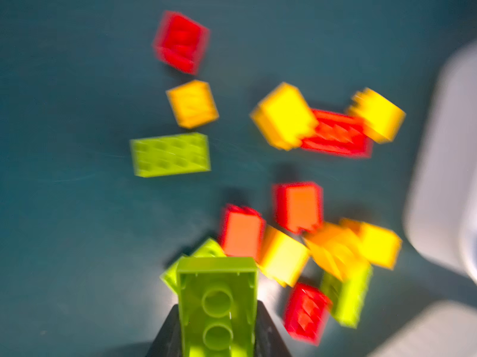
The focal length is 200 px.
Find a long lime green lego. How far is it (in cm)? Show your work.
Location: (218, 281)
Opposite edges: (179, 307), (256, 307)
Size in the image = 256 - 179 = 77 px
Physical size: about 3.1 cm
Distance = focal length * physical size / size in the image = 200 * 3.1 / 77 = 8.1 cm
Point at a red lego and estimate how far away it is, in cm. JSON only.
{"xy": [180, 42], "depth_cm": 18.2}
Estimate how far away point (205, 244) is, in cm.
20.3
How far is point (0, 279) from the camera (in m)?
0.20
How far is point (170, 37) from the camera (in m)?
0.18
